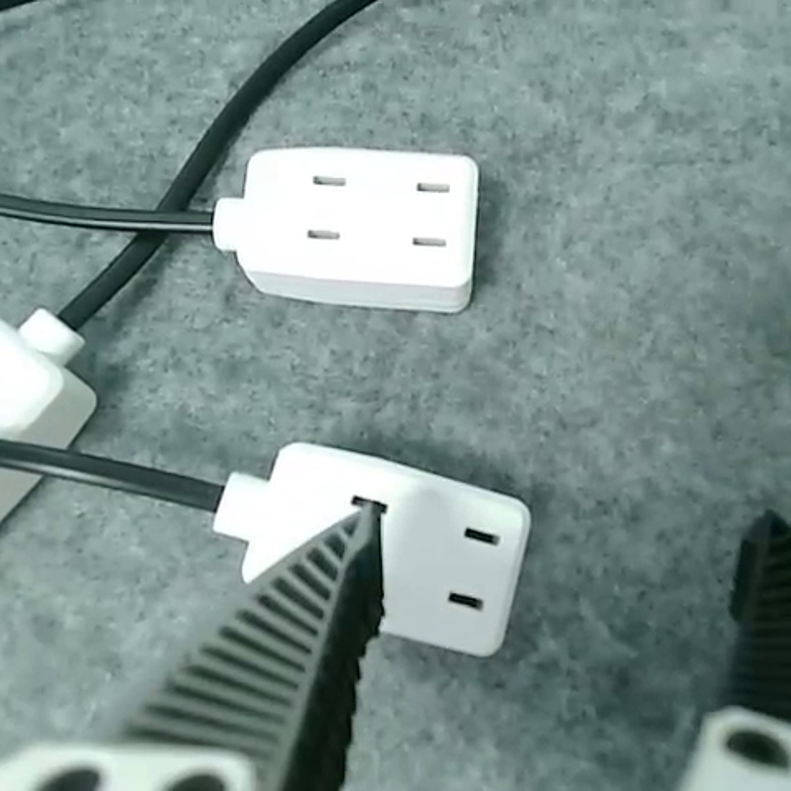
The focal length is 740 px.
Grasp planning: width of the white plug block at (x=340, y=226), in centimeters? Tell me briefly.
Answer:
3.3 centimetres wide.
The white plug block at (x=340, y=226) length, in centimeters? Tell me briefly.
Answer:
Estimated 5.6 centimetres.
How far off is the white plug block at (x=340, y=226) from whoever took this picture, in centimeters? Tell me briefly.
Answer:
Roughly 15.4 centimetres.
